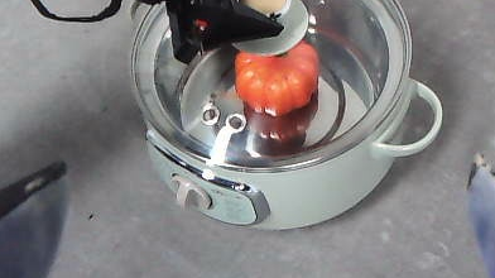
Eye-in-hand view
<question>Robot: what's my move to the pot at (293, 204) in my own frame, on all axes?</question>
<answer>right by 0.019m, down by 0.198m and forward by 0.275m</answer>
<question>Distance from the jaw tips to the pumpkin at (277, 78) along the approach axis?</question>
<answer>approximately 0.349m</answer>
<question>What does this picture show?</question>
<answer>A pale green electric pot with a dial on its front sits on a grey surface, with a red-orange, pumpkin-shaped object at the pot and a black device above it.</answer>
